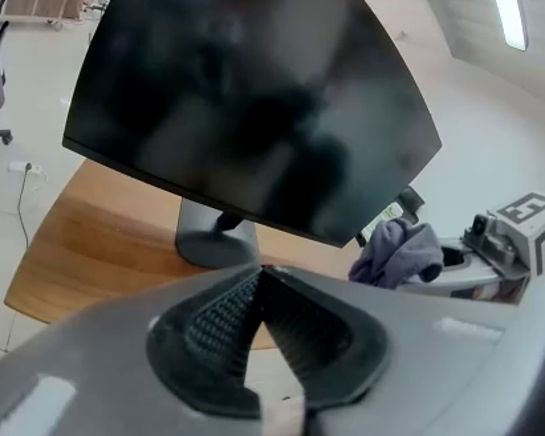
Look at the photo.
Query: Checking: how far is the point at (309, 69) from my camera right now?
A: 5.0 centimeters
B: 19.1 centimeters
C: 37.3 centimeters
D: 9.8 centimeters
Result: B
Query: With the point at (188, 161) as zero, what's the depth of the point at (395, 191)?
A: 18.9 centimeters
B: 6.4 centimeters
C: 11.0 centimeters
Result: A
Query: Looking at this photo, is the point at (336, 28) farther from the camera than the point at (265, 206)?
A: No
B: Yes
Result: A
Query: What's the spatial distance between the point at (265, 206) and the point at (151, 164)?
A: 11.4 centimeters
B: 7.0 centimeters
C: 18.8 centimeters
D: 31.0 centimeters
Result: C
Query: depth check: the point at (361, 125) beyond the point at (151, 164)?
A: Yes
B: No
Result: A
